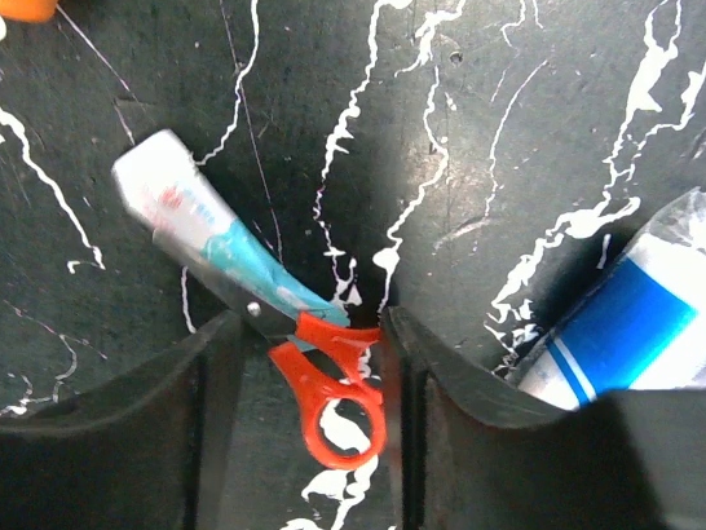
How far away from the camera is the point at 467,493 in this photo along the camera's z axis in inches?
2.55

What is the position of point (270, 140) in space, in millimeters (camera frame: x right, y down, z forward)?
(-20, -31, 126)

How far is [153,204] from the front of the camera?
12.7 cm

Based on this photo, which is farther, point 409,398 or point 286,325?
point 286,325

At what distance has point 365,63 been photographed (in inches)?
4.66

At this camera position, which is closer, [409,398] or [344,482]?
[409,398]

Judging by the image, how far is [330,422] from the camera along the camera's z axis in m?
0.175

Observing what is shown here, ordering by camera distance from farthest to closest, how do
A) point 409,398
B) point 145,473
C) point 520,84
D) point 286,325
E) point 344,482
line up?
point 344,482, point 286,325, point 520,84, point 409,398, point 145,473

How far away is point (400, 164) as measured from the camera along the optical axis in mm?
131

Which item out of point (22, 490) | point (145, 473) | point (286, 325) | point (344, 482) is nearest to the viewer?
point (22, 490)

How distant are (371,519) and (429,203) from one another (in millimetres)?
136

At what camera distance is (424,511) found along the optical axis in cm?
9.0

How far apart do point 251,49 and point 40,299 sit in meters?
0.093

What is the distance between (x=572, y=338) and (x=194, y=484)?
0.107m

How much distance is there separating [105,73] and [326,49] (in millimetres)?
51

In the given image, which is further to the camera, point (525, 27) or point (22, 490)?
point (525, 27)

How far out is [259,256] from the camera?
13.7 cm

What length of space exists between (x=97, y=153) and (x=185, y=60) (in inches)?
1.29

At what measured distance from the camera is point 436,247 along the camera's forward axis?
0.144 meters

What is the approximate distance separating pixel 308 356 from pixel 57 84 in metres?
0.098

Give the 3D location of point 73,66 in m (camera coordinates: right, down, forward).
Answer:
(-0.064, -0.046, 0.114)

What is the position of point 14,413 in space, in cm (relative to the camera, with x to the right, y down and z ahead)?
(-11.1, 4.9, 16.3)

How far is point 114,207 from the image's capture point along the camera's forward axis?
0.131 metres
